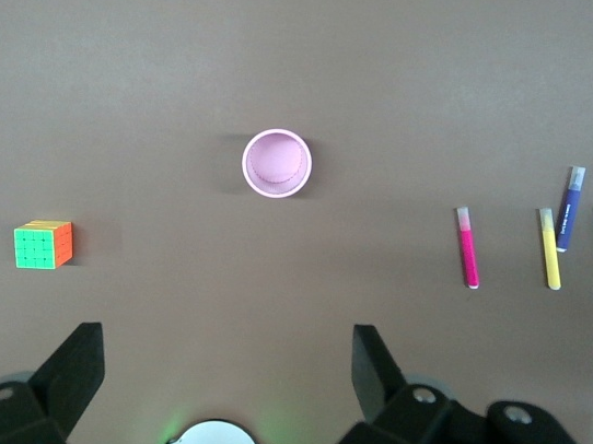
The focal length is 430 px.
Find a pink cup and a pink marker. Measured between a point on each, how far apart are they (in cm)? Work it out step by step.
Pink cup: pixel (277, 160), depth ~ 64.7 cm
Pink marker: pixel (464, 219), depth ~ 64.8 cm
Difference across the image ~ 30.1 cm
Depth difference = 64.8 - 64.7 = 0.1 cm
Straight-line distance = sqrt(difference across the image**2 + depth difference**2) = sqrt(30.1**2 + 0.1**2) = 30.1 cm
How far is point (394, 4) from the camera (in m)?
0.610
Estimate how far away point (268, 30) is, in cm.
62.2
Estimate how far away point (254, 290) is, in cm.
68.4
